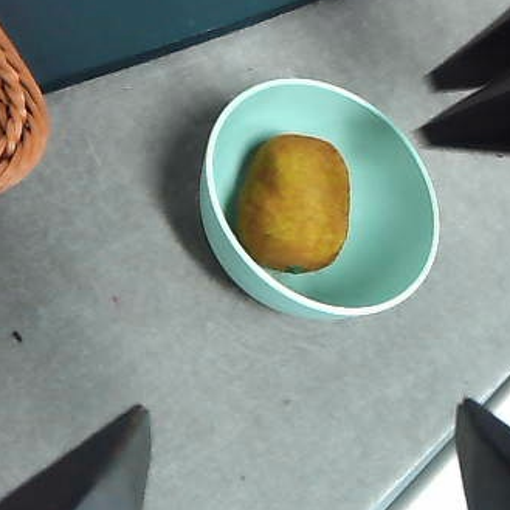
[request] How far is the golden fruit at (292, 203) from the bowl at (391, 205)?
A: 0.7 in
B: 2.7 in
C: 1.4 in
D: 5.4 in
[reply] B
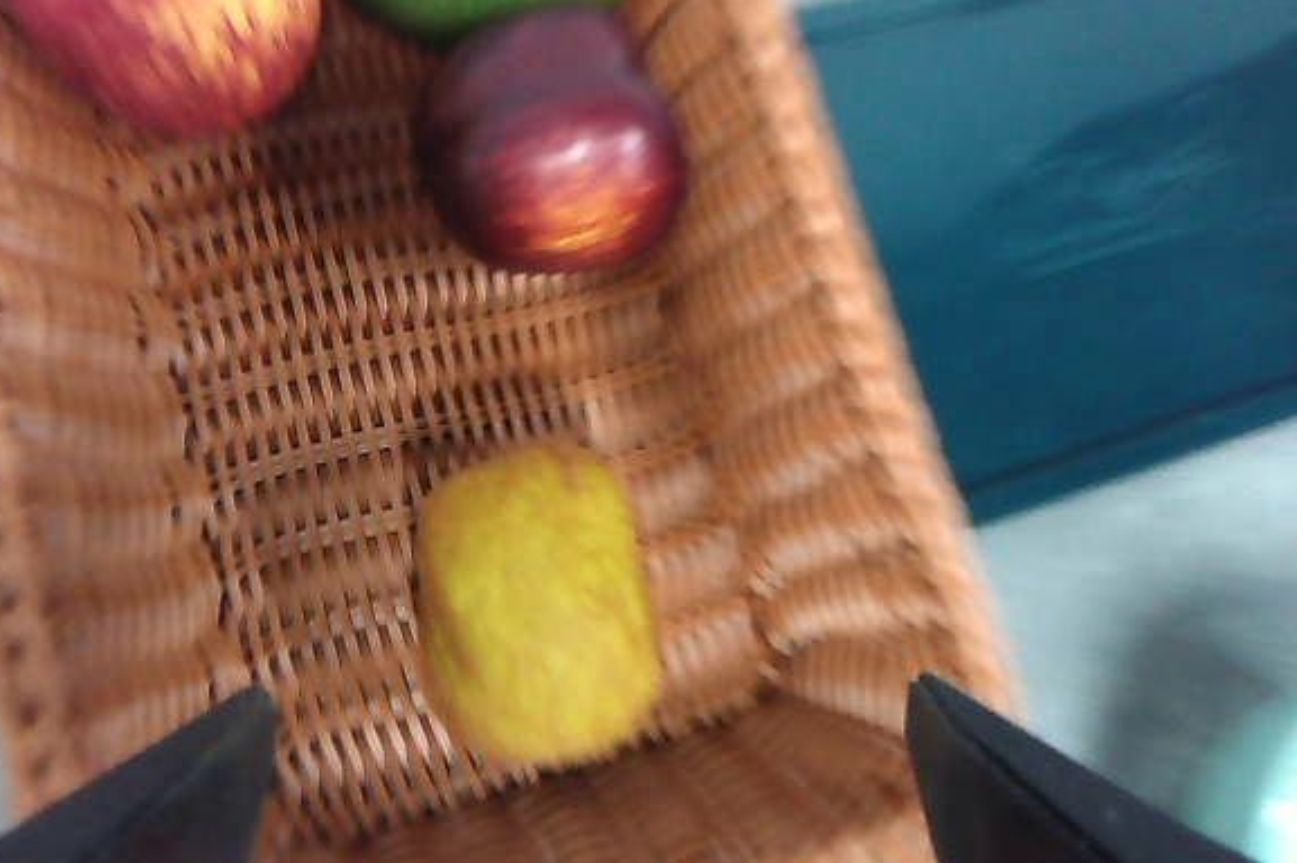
[request] How far is the dark red fruit at (551, 138) from the golden fruit at (533, 598)?
A: 4.0 in
B: 6.2 in
C: 15.0 in
D: 9.6 in
[reply] A
